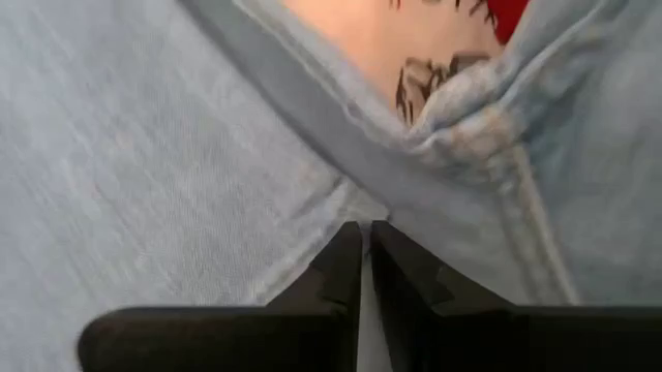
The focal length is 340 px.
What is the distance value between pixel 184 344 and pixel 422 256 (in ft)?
0.19

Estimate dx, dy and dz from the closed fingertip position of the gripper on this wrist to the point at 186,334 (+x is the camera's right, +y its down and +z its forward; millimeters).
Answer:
(-25, -3, -75)

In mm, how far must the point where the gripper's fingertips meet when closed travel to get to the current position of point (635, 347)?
77

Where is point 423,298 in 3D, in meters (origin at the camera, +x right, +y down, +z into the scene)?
(0.017, 0.021, 0.063)

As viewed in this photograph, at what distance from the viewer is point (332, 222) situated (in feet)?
0.39

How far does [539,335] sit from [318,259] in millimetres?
50

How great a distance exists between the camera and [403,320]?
0.07 metres

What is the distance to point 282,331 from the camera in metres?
0.03

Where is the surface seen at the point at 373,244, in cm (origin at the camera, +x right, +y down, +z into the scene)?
(1.2, 1.7, 9.8)

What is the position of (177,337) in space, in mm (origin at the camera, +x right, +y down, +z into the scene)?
(-16, 15, 34)

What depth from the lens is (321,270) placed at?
0.07m

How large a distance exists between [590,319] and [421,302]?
0.03 m

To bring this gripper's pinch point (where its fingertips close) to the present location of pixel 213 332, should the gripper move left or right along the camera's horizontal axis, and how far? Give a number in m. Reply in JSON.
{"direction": "left", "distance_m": 0.023}

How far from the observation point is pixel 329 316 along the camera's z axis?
37 mm

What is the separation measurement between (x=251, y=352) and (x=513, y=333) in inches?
1.15

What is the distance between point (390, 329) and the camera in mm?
85

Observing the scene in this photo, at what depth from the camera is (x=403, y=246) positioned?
0.09 meters

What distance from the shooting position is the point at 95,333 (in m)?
0.03

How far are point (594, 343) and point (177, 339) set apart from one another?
44mm

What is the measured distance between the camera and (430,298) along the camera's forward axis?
0.06m
